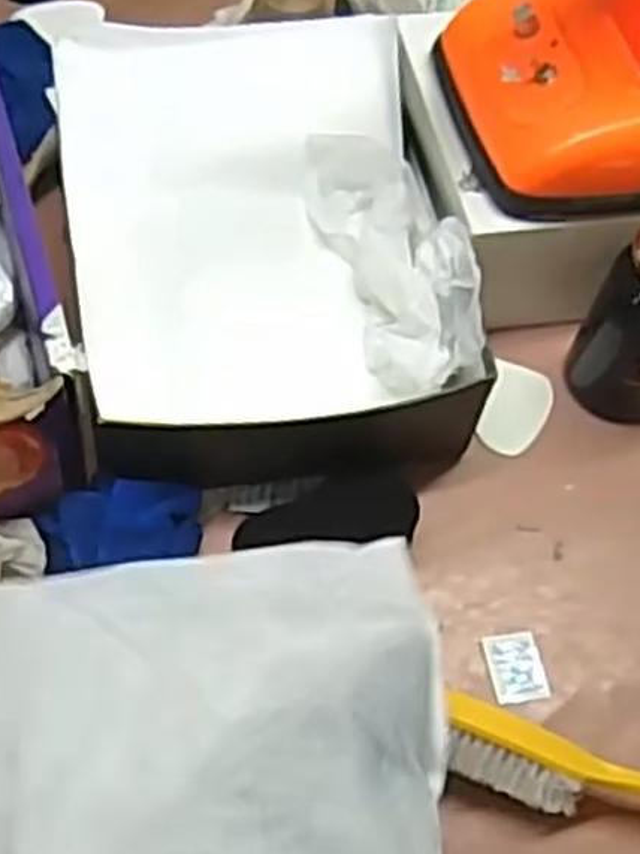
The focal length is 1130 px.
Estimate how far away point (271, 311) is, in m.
0.738
